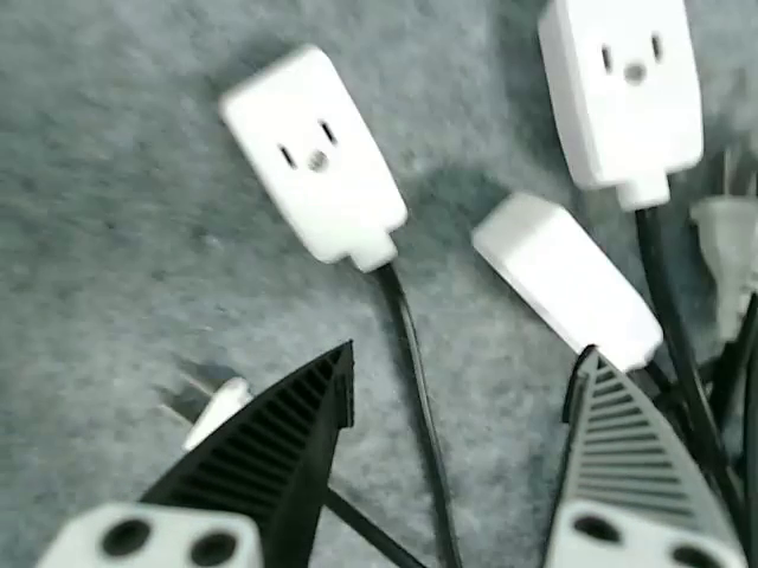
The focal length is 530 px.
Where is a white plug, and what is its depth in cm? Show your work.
Location: (296, 123)
Opposite edges: (265, 70), (381, 264)
Size in pixels = √((381 − 265)² + (264 − 70)²) = 226 px
Real size ≈ 5.7 cm
Distance = focal length × real size / size in pixels = 530 × 5.7 / 226 = 13.4 cm
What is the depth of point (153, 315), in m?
0.16
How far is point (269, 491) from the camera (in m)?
0.09
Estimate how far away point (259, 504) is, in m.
0.08
